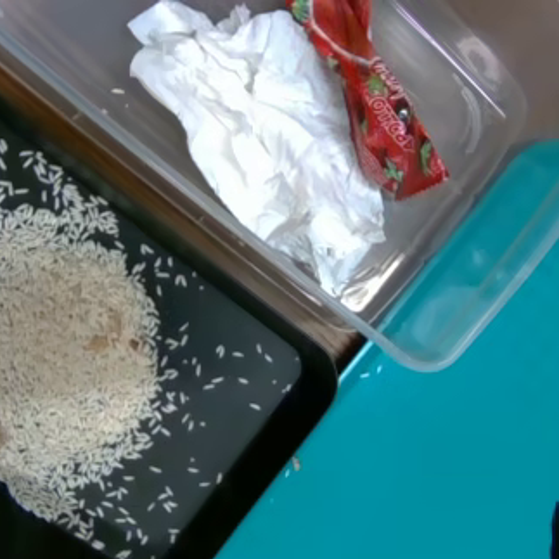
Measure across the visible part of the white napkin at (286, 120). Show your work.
Physical span ≈ 8.7 cm
Endpoints: (206, 177), (338, 84)
Span in the image = √((338 - 206)² + (177 - 84)²) = 161 px
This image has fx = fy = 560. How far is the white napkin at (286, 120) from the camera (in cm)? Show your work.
Distance from the camera = focal length · physical span / span in the image = 560 · 8.7 / 161 = 30.3 cm
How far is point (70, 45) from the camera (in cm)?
29.5
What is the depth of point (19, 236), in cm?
30.1
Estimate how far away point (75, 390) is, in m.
0.315
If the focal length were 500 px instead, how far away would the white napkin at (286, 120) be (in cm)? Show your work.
Distance from the camera = focal length · physical span / span in the image = 500 · 8.7 / 161 = 27.0 cm
